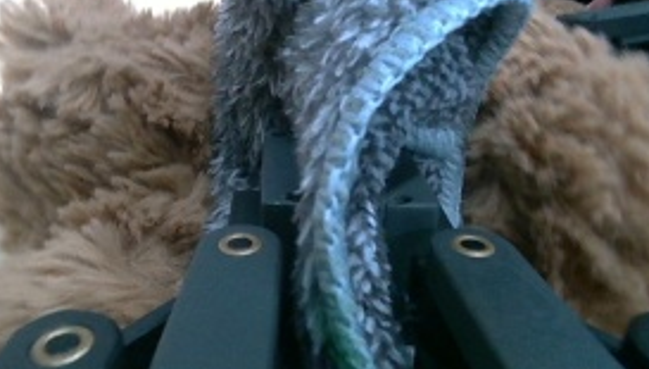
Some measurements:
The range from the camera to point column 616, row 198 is 0.113 meters.
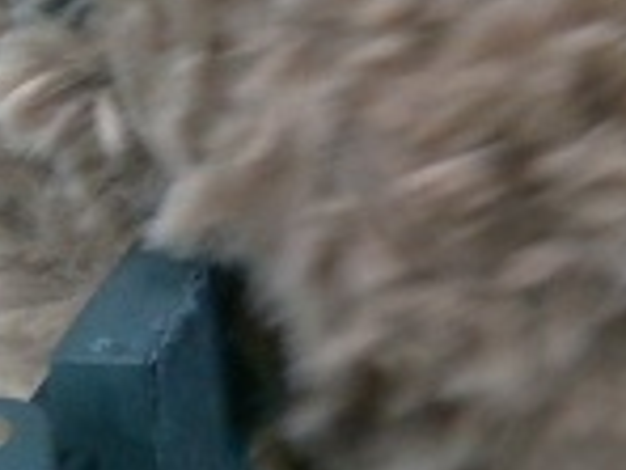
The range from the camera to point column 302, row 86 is 0.073 meters.
